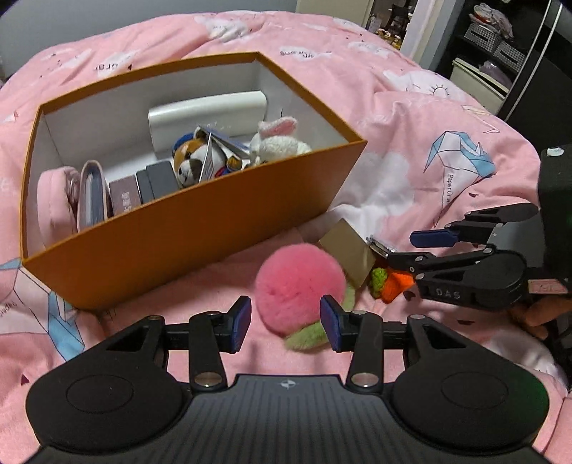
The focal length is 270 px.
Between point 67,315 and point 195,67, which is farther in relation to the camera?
point 195,67

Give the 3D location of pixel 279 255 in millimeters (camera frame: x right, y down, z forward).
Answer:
(-7, 15, 224)

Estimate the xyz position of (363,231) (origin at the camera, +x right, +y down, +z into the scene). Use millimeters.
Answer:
(94, -8, 323)

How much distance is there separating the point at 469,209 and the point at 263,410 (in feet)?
0.991

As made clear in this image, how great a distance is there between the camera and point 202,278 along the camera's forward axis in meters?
0.242

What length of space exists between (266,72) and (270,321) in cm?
30.6

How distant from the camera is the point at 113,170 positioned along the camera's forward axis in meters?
0.282

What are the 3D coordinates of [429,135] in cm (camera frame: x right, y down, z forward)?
(18.7, -13.4, 29.5)

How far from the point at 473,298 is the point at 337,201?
21.5 centimetres

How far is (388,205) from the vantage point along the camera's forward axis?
1.079ft

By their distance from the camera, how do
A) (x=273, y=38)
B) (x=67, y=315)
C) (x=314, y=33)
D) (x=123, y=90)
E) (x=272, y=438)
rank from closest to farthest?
(x=272, y=438)
(x=67, y=315)
(x=123, y=90)
(x=273, y=38)
(x=314, y=33)

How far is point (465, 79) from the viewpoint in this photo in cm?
143.2

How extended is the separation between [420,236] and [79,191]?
1.024 feet

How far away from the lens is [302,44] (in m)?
0.691

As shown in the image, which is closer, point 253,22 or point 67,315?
point 67,315

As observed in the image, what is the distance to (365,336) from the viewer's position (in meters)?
0.082

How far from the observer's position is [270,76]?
1.000 feet

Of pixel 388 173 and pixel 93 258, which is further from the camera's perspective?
pixel 388 173

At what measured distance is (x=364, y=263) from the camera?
0.253 m

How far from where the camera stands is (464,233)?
0.688 ft

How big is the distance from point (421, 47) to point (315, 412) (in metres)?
3.505

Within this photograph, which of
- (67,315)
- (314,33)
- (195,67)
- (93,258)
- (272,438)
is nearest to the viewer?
(272,438)

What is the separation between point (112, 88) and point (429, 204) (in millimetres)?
408
